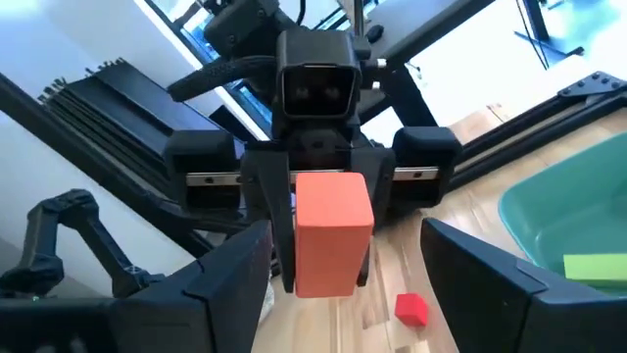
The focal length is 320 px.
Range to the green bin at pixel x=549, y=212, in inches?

~14.9 in

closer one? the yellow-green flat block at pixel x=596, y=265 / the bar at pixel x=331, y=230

The bar

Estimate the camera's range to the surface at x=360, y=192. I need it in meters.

~0.141 m

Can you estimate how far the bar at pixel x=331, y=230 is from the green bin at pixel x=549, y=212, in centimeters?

~36.9 cm

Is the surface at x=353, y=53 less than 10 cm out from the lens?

No

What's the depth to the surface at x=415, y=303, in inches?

~15.6 in

